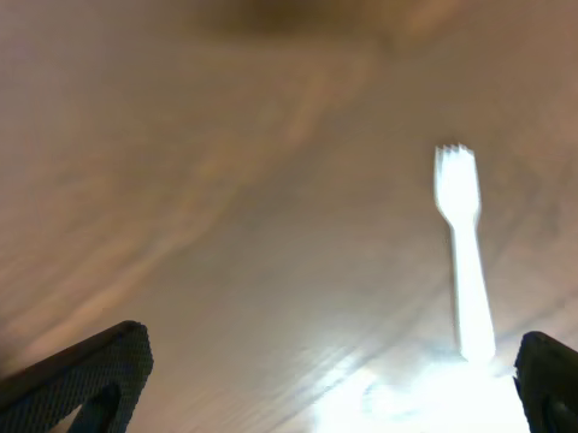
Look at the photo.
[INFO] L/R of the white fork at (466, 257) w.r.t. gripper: Right.
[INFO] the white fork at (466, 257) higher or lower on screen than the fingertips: Higher.
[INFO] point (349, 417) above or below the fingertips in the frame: Below.
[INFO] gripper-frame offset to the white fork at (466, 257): Right: 10.1 cm / down: 8.0 cm / forward: 18.2 cm.
